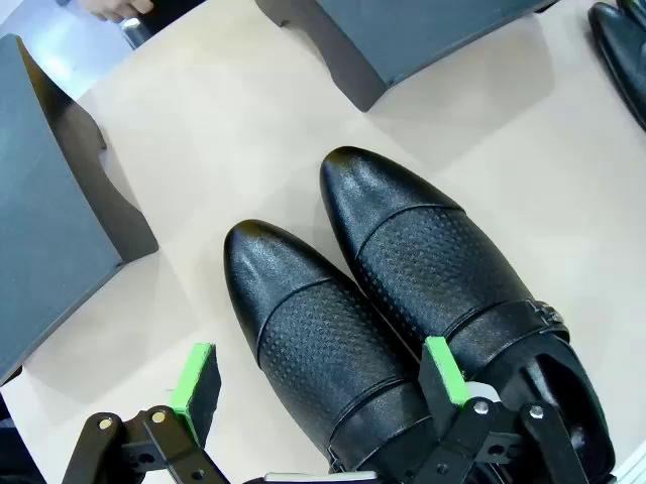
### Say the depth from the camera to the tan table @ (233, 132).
0.275 m

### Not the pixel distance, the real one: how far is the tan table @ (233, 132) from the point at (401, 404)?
0.228 m

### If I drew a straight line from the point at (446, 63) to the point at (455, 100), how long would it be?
0.037 m

